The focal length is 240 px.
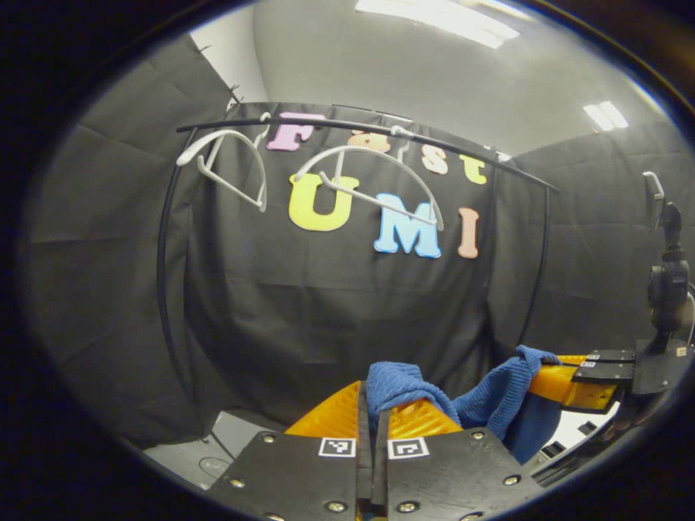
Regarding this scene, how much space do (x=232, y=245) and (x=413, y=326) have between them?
2.925 ft

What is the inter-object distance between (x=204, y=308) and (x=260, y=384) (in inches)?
18.70

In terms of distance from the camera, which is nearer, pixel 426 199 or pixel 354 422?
pixel 354 422

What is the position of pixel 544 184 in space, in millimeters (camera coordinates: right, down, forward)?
(516, -236, 418)

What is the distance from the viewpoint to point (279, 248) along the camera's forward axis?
37.19 inches

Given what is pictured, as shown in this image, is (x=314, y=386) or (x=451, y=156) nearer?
(x=314, y=386)

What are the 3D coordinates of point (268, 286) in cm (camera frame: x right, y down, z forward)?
(-32.7, 11.9, 91.9)

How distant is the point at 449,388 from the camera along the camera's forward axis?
99.1 centimetres

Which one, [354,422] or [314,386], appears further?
[314,386]

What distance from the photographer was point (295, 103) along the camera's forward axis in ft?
3.56

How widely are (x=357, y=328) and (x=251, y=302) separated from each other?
0.47 m

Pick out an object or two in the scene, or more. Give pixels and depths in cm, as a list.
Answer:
- blue cloth (403, 382): 11.0 cm

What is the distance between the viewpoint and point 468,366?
1016 millimetres

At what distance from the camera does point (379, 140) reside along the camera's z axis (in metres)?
1.10

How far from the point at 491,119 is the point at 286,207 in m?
2.73

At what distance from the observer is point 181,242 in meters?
0.87

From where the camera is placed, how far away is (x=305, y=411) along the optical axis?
0.91 meters

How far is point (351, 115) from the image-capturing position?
1.12 metres
